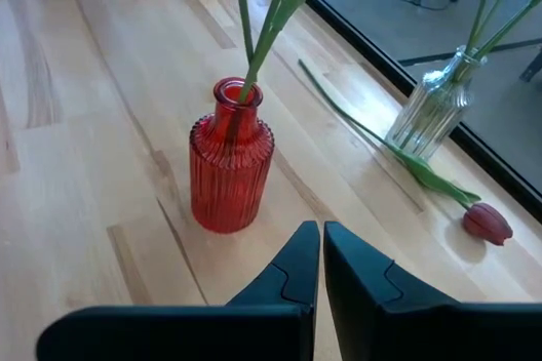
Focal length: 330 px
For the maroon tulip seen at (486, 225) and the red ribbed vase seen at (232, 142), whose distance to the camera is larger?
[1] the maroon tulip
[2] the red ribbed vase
1
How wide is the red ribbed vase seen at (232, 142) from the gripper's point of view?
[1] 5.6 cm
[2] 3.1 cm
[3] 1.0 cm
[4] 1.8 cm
1
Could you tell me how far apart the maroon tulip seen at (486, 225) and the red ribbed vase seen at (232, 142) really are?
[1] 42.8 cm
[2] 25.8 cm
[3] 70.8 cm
2
